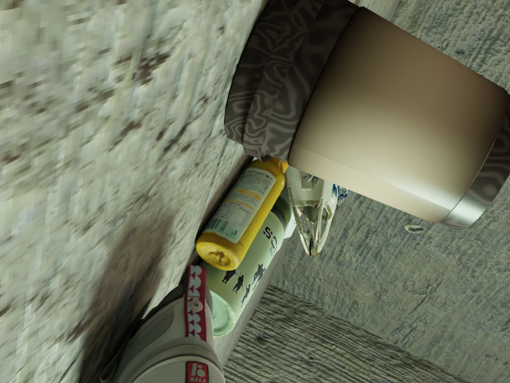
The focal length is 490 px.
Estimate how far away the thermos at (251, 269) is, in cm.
64.8
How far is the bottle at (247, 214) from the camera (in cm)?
57.9
